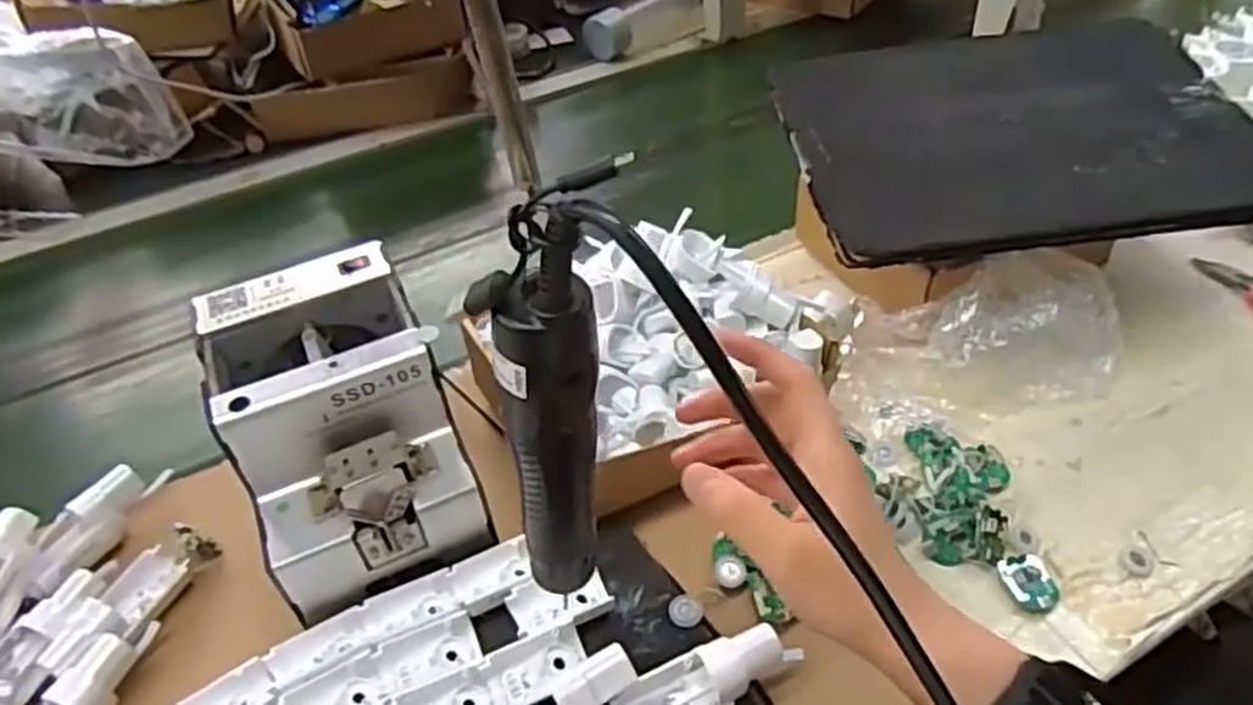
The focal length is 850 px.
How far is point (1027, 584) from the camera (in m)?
0.51
